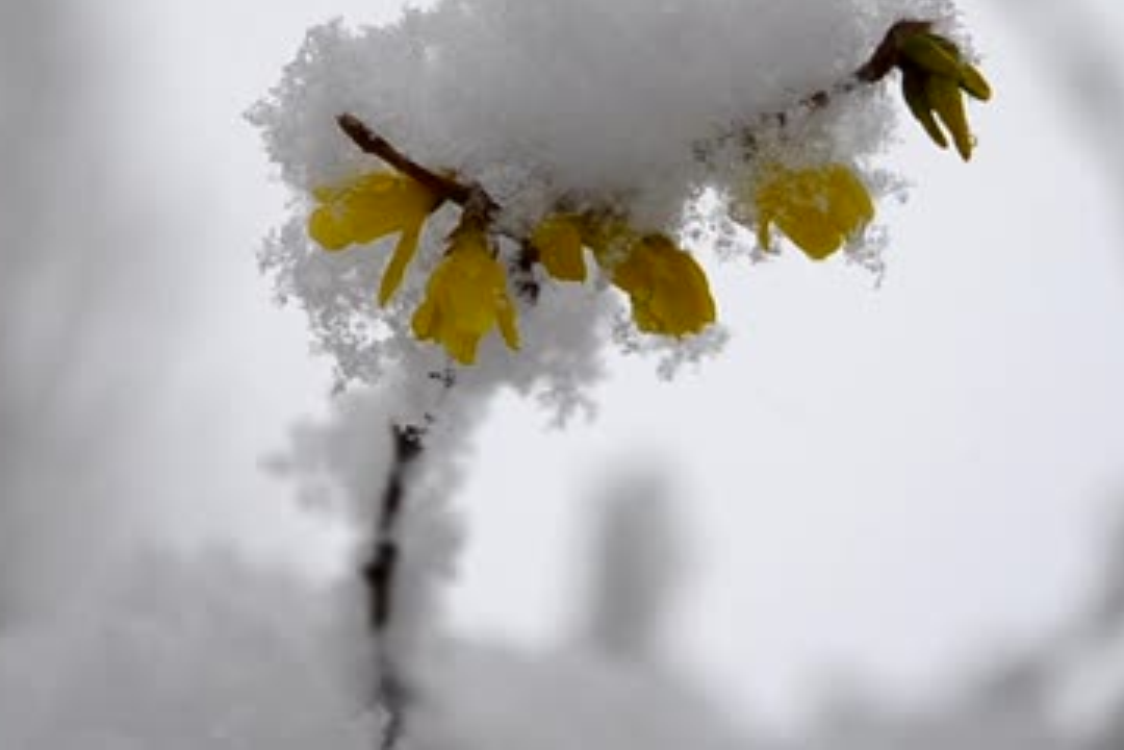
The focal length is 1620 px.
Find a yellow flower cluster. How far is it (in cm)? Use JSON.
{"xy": [610, 235], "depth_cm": 24.3}
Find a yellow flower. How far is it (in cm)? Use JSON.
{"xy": [466, 298], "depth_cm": 23.0}
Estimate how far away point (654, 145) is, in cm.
24.4
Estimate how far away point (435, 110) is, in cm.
25.2
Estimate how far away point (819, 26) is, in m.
0.25
